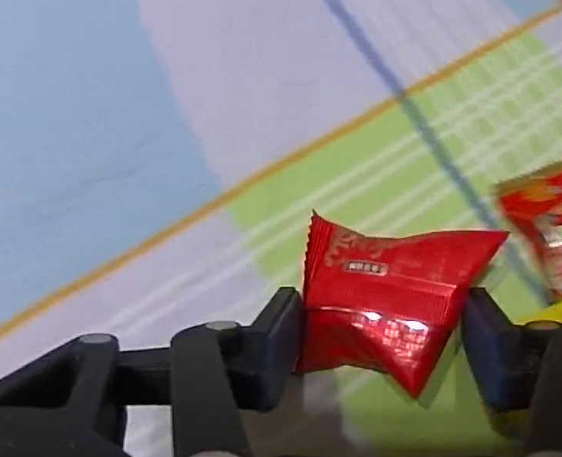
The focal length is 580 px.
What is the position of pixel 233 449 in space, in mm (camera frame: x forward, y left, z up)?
(71, 7, -28)

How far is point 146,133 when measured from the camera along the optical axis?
0.198 meters

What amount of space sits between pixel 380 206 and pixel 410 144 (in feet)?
0.087

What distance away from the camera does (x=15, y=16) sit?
216 millimetres

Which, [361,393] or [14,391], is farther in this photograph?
[361,393]

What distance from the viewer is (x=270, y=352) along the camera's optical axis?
0.360ft

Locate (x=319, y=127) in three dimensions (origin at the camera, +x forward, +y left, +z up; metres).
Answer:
(0.199, -0.013, 0.035)

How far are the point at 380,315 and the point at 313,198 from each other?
0.062 m

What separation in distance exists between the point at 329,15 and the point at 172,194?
3.73 inches

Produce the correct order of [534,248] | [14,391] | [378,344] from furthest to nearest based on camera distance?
[534,248]
[378,344]
[14,391]

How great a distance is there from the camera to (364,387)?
0.169 metres

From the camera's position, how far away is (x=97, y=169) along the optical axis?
193 millimetres

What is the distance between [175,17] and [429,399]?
0.167m

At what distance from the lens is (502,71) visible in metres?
0.208

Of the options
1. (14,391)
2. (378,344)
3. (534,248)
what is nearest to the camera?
(14,391)

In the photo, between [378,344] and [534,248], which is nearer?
[378,344]

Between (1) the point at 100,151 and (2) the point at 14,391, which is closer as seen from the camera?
(2) the point at 14,391

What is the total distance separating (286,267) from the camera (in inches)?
7.18

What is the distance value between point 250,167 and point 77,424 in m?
0.131

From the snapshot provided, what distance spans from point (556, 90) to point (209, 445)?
197mm

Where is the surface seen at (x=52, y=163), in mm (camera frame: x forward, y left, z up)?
(194, 82, 21)

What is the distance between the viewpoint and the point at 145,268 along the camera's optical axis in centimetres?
18.2

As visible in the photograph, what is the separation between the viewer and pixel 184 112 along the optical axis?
201 millimetres
